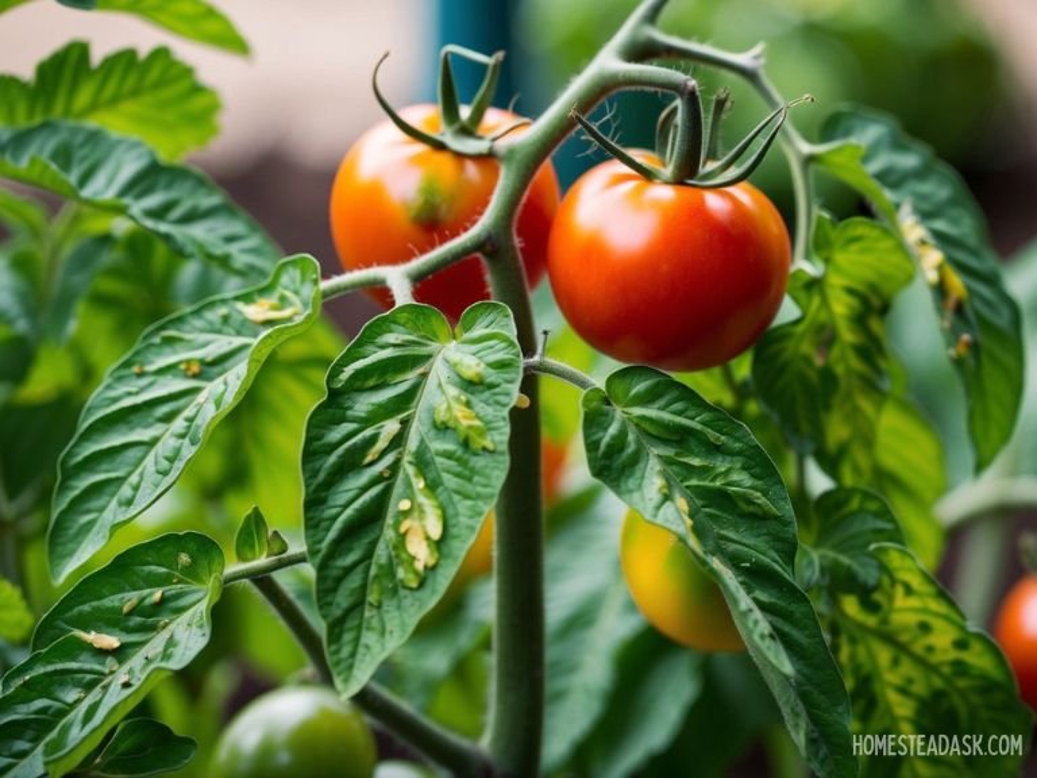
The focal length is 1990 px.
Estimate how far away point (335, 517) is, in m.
0.473
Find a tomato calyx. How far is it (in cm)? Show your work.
Position in the image: (697, 141)
Opposite edges: (597, 143), (813, 100)
Size in pixels = sqrt((813 - 597)^2 + (143 - 100)^2) = 220 px
Real size ≈ 5.8 cm
Depth = focal length * real size / size in pixels = 1990 * 5.8 / 220 = 52.5 cm
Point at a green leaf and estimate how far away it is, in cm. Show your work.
Position in the image: (403, 470)
Opposite edges: (340, 689), (470, 308)
Size in pixels = sqrt((470 - 340)^2 + (689 - 308)^2) = 403 px
Real size ≈ 9.6 cm
Depth = focal length * real size / size in pixels = 1990 * 9.6 / 403 = 47.4 cm
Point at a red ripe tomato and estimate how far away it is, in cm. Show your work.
Position in the image: (667, 266)
Opposite edges: (548, 247), (783, 288)
Size in pixels = sqrt((783 - 548)^2 + (288 - 247)^2) = 239 px
Real size ≈ 6.2 cm
Depth = focal length * real size / size in pixels = 1990 * 6.2 / 239 = 51.6 cm
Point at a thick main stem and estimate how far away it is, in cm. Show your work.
Position in the image: (517, 558)
Opposite edges: (509, 226), (517, 777)
Size in pixels = sqrt((517 - 509)^2 + (777 - 226)^2) = 551 px
Real size ≈ 15.7 cm
Depth = focal length * real size / size in pixels = 1990 * 15.7 / 551 = 56.7 cm
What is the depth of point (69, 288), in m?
0.660
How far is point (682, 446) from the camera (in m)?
0.498
